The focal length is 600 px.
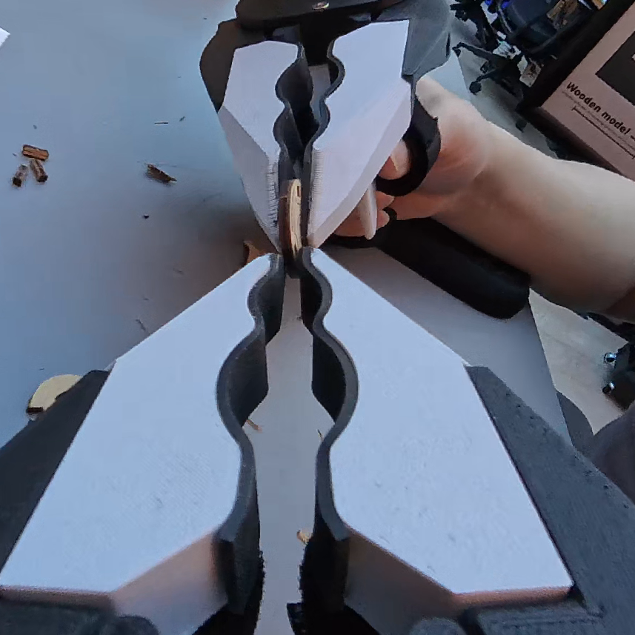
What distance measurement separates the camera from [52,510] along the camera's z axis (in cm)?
7.3

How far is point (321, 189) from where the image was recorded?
0.517ft

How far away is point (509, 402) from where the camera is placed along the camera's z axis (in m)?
0.09

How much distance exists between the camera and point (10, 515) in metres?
0.07

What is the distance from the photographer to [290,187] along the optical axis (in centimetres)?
14.8

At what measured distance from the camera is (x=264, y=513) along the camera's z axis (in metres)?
0.19

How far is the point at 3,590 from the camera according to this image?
64 millimetres

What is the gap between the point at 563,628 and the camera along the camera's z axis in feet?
0.20

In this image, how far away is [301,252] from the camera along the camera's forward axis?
132 mm
